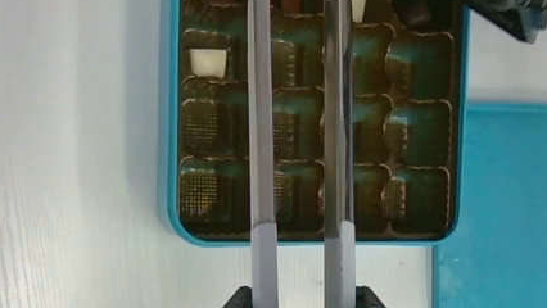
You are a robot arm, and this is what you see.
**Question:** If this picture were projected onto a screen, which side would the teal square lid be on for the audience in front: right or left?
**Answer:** Right.

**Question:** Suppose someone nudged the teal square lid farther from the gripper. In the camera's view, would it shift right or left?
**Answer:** Right.

